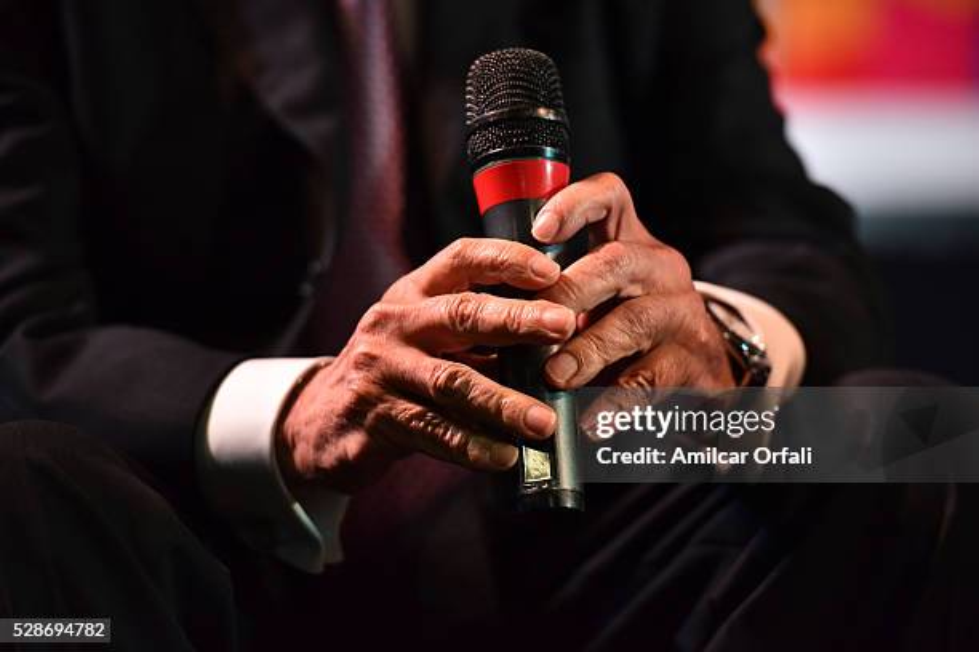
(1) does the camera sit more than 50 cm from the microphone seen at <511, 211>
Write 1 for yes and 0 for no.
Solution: 1
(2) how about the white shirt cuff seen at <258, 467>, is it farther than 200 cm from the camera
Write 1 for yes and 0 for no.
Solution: 0
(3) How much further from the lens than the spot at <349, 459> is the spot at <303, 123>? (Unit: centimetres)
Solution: 12 cm
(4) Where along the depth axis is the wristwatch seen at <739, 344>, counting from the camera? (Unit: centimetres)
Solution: 87 cm
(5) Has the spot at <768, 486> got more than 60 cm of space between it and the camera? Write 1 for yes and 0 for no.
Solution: 1
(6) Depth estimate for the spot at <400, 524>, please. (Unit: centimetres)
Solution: 94 cm
